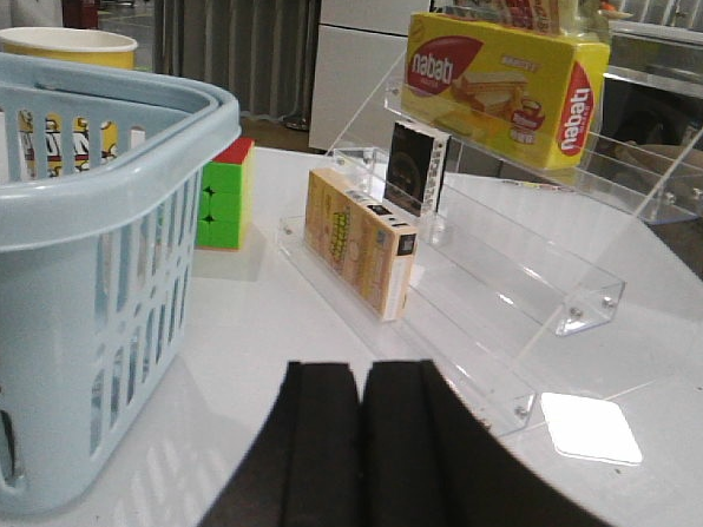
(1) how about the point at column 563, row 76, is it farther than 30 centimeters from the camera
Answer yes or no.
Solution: Yes
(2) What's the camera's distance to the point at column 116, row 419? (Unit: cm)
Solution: 31.7 centimeters
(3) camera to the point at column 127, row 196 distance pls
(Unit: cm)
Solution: 21.3 centimeters
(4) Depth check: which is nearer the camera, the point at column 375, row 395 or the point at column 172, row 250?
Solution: The point at column 375, row 395
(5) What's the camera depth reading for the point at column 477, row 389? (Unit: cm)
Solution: 42.8 centimeters
